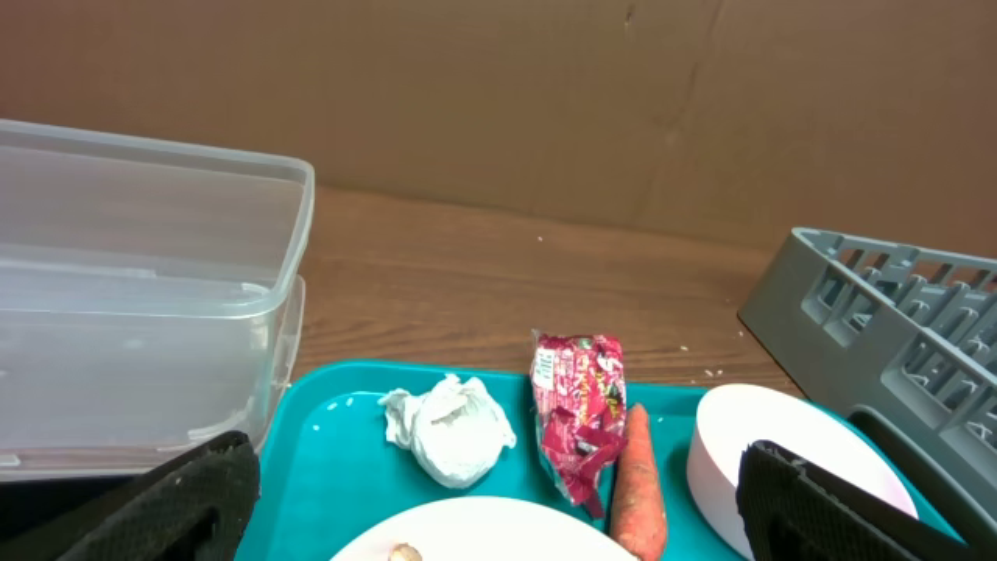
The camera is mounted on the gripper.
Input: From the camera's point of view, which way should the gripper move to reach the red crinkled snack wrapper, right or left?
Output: Right.
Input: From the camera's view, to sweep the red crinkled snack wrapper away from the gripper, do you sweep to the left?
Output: No.
